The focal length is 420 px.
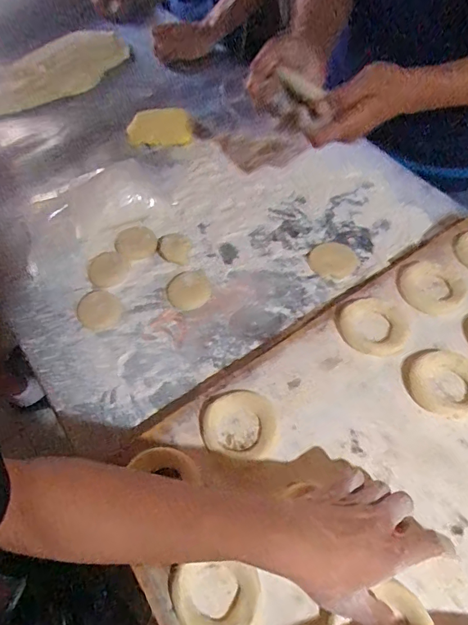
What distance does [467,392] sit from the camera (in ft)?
1.484

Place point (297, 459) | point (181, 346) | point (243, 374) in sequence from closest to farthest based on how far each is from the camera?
1. point (297, 459)
2. point (243, 374)
3. point (181, 346)

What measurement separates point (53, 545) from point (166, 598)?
122 mm

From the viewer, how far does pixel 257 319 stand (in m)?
0.549

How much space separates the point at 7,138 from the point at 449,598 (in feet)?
2.915

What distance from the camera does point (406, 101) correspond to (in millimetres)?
503

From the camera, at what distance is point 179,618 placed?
14.11 inches

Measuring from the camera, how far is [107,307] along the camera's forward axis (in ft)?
1.839

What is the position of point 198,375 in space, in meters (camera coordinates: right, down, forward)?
(-0.044, 0.077, 0.515)

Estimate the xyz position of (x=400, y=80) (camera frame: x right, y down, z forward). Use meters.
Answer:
(0.188, -0.262, 0.473)

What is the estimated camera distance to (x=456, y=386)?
1.498 ft

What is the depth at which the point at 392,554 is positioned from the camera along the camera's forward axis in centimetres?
31.1

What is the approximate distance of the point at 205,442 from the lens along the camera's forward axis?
1.442 feet

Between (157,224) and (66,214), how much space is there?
126 millimetres

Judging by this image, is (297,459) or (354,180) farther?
(354,180)

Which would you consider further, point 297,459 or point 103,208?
point 103,208

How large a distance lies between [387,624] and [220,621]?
13.7 cm

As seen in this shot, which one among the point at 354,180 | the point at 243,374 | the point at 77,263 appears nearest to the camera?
the point at 243,374

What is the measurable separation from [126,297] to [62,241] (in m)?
0.125

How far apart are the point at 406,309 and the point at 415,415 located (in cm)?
13.0

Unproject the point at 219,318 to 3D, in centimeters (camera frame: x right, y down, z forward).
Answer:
(-2.0, 0.9, 55.2)

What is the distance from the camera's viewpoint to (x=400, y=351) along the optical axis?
1.580ft

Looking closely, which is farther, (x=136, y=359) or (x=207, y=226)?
(x=207, y=226)
